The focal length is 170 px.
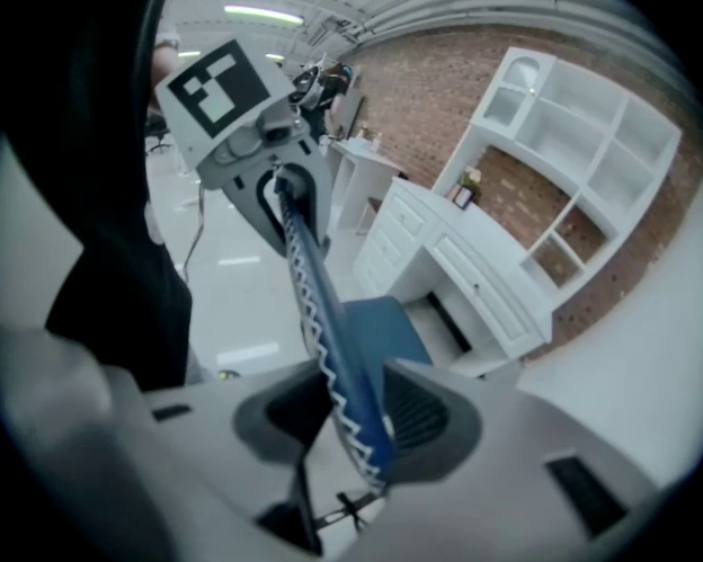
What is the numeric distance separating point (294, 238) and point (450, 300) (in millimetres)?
1455

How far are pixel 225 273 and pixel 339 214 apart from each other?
3.701 ft

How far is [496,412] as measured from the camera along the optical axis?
0.04 meters

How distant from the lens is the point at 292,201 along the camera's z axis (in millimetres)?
168

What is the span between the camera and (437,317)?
1348mm

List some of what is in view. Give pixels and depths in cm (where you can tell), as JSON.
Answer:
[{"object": "white desk", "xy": [468, 271], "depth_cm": 58.1}, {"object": "blue seat", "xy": [381, 327]}]

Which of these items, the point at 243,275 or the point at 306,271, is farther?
the point at 243,275

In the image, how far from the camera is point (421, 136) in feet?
4.10

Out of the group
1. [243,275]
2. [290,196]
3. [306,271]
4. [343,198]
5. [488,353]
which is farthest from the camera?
[343,198]

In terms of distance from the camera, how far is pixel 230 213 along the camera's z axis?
1334 millimetres

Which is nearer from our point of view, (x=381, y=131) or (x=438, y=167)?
(x=438, y=167)

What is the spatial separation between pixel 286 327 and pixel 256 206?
0.88 metres

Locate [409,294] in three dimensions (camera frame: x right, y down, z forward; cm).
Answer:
(43.9, 10.4, 122.8)

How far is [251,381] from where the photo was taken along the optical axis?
66 mm

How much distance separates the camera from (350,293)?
1.24 meters

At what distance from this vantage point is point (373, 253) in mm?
1103

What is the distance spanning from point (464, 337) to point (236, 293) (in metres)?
1.69

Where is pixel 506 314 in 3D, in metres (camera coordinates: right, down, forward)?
(0.550, 0.124, 0.460)
